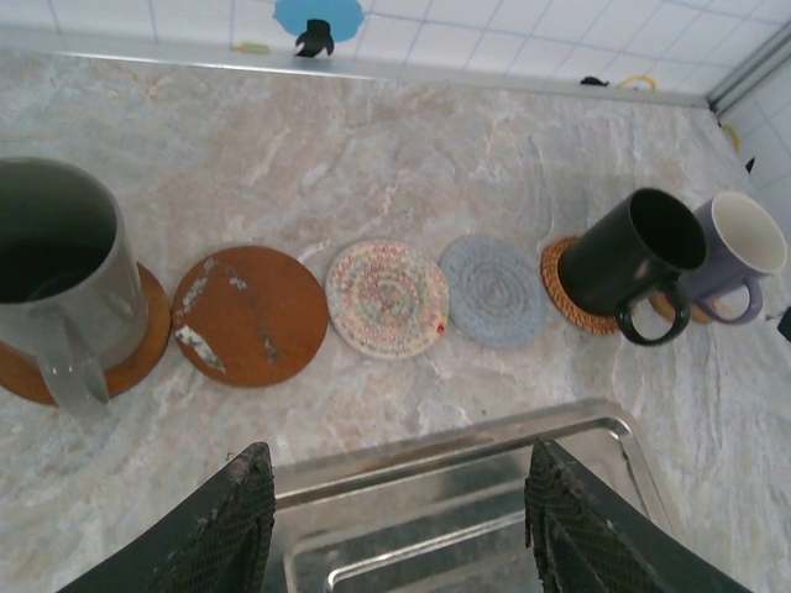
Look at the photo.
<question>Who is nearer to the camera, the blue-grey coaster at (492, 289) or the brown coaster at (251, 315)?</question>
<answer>the brown coaster</answer>
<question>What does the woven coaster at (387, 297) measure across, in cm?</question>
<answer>about 10.1 centimetres</answer>
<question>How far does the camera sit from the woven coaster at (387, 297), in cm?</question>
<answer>about 39.6 centimetres</answer>
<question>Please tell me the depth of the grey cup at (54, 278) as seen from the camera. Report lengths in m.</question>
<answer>about 0.308 metres</answer>
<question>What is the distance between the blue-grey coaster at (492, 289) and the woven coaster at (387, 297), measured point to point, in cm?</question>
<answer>about 10.0 centimetres</answer>
